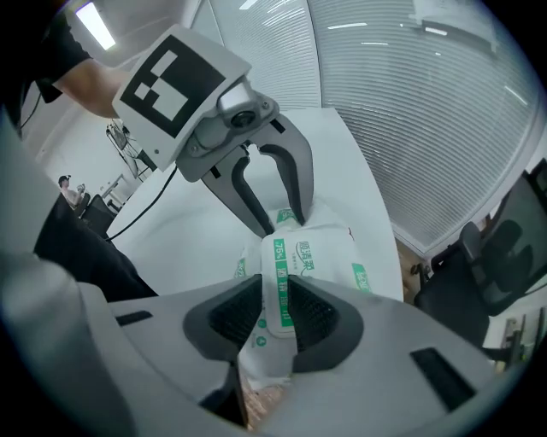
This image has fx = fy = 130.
The depth of the lid at pixel (312, 255) exceeds that of the spot at pixel (198, 119) by 4.8 cm.
The 3D distance between the lid at pixel (312, 255) and the spot at pixel (322, 137) comes to 38.1 cm.
From the lens, the spot at pixel (341, 103) is about 58.6 cm away.
The distance from the camera to the spot at pixel (322, 137) is 35.4 cm.
